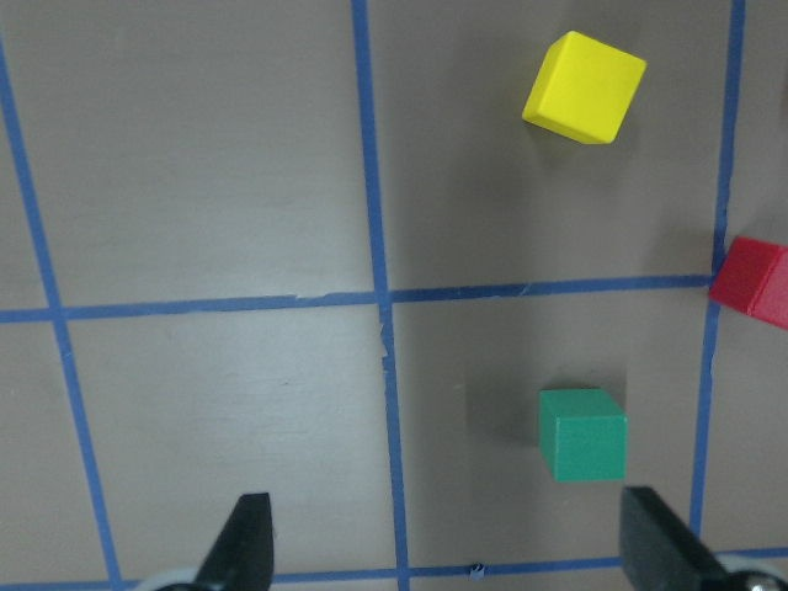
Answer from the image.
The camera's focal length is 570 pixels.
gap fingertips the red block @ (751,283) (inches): 12
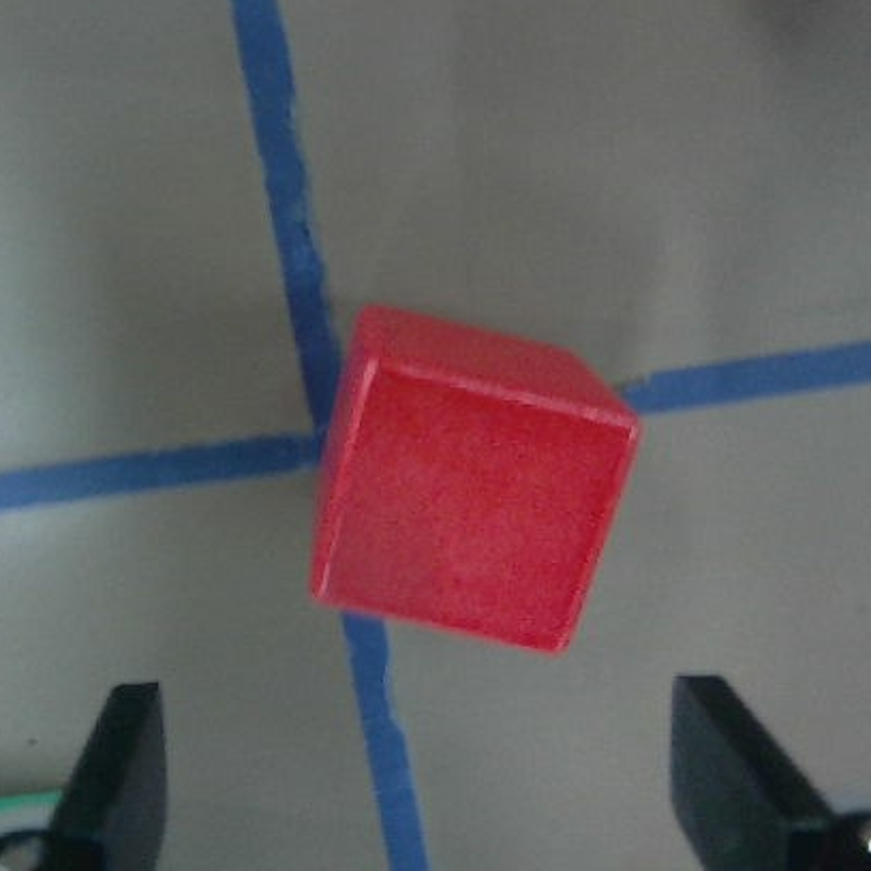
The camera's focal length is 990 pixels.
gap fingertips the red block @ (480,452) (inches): 2
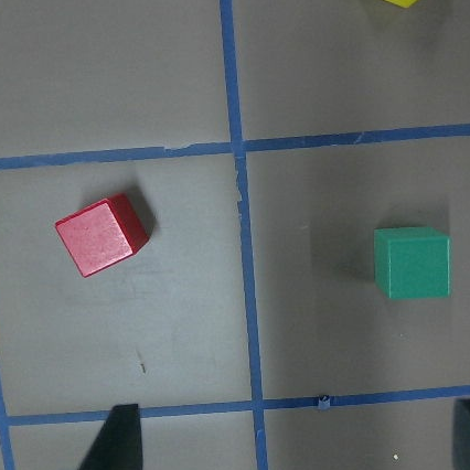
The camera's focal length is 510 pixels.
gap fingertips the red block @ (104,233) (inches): 11
